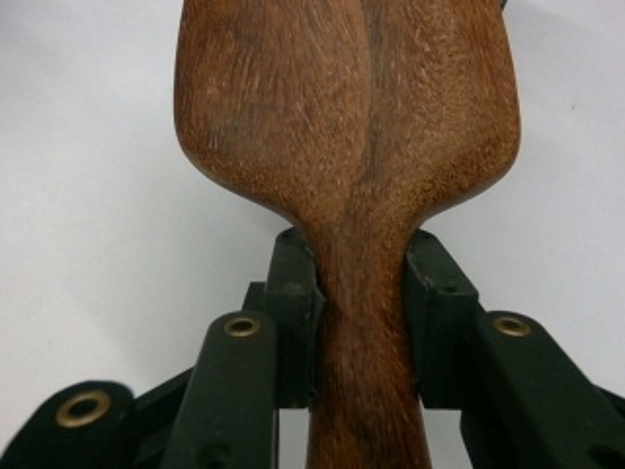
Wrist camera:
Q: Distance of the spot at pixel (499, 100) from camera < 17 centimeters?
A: yes
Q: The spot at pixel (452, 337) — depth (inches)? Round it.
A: 3 inches, roughly.
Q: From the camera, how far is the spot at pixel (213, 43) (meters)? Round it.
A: The depth is 0.08 meters.
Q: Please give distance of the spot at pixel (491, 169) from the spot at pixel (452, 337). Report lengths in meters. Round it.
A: That's roughly 0.03 meters.
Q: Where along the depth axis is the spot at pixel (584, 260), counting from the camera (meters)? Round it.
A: Roughly 0.19 meters.
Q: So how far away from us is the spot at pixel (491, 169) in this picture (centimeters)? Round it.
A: Close to 8 centimeters.
